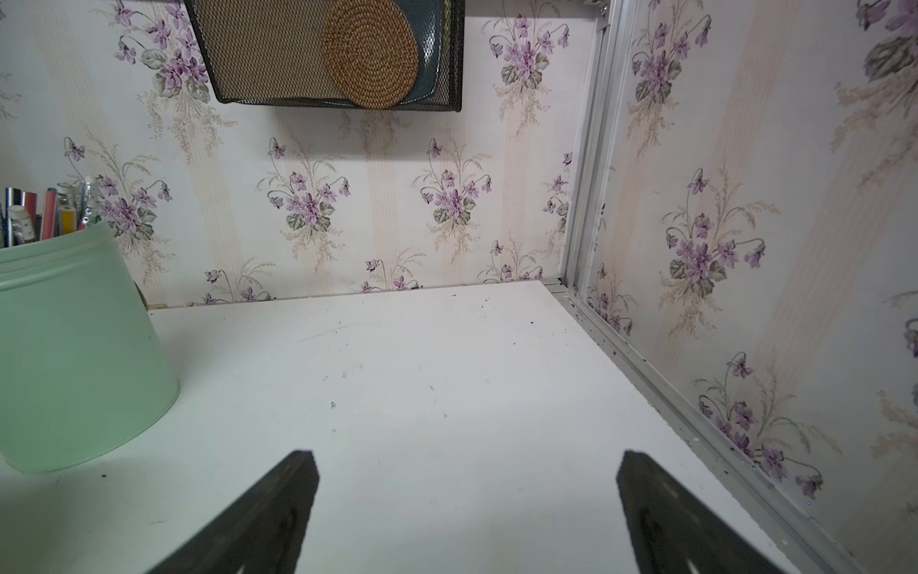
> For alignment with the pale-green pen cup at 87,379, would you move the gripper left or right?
Left
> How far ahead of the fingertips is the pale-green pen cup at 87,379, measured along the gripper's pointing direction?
4.5 in
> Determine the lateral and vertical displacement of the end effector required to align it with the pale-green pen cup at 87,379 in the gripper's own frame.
10.7 in to the left and 2.9 in down
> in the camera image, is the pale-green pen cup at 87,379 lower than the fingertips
No
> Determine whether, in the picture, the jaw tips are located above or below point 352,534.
Above
